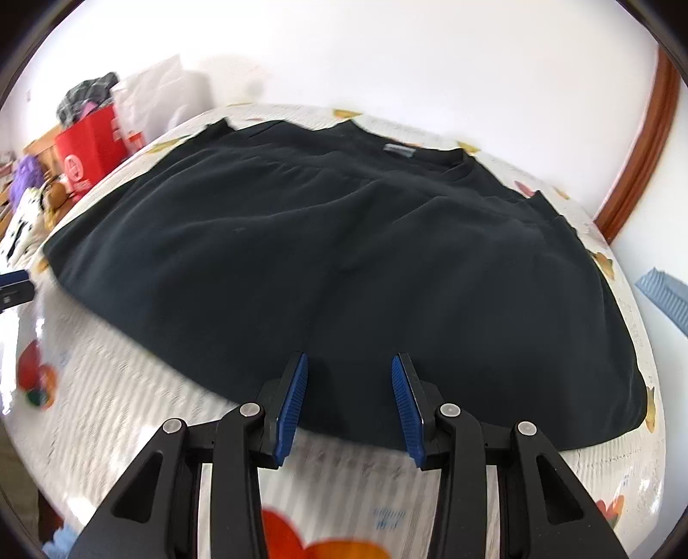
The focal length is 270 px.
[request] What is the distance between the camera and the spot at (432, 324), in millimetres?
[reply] 133 mm
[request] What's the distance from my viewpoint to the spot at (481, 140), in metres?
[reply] 0.446 m
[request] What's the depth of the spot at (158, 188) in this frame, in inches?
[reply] 6.9 in
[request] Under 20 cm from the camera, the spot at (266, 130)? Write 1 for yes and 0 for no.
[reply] 0
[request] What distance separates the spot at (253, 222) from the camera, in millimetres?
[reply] 153 mm
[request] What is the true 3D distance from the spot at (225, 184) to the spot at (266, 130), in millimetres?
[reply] 144 mm
